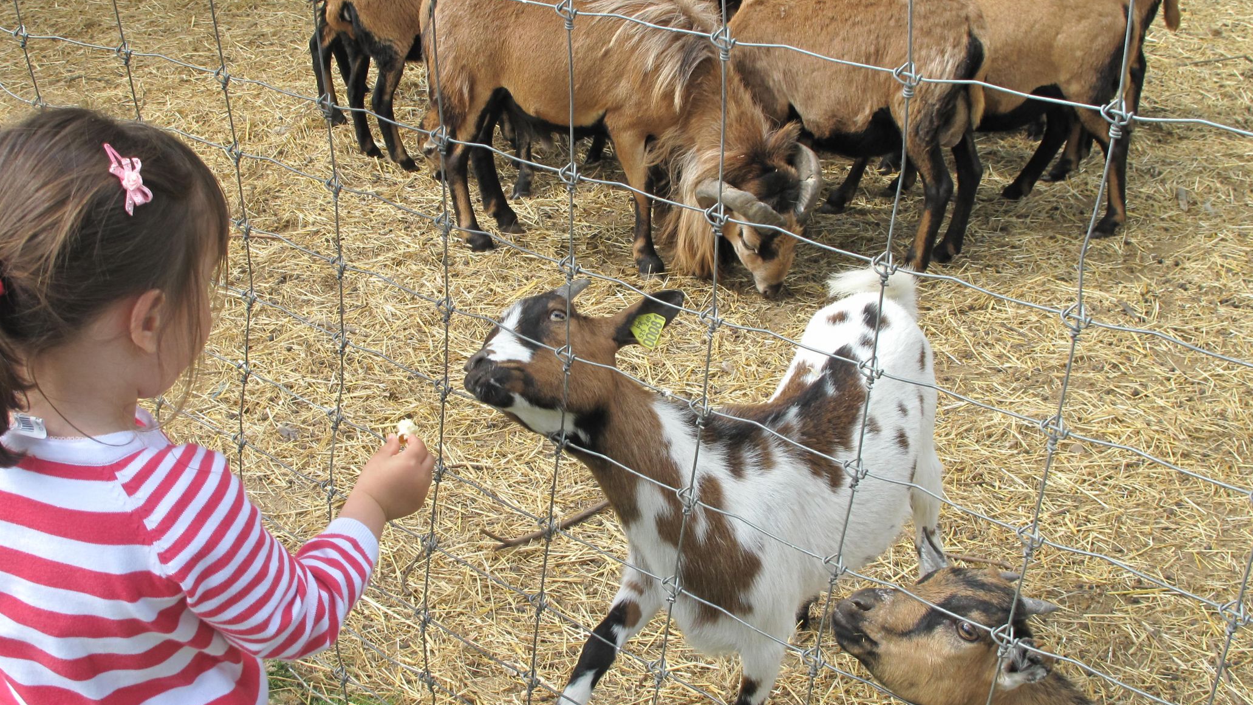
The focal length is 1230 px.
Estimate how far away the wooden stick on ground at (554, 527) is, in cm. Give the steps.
Opposite edges: (484, 534), (610, 504)
True size ≈ 40.6 cm
Size in the image = √((610 − 484)² + (534 − 504)²) = 130 px
Depth = focal length × true size / size in the image = 1230 × 40.6 / 130 = 384.1 cm
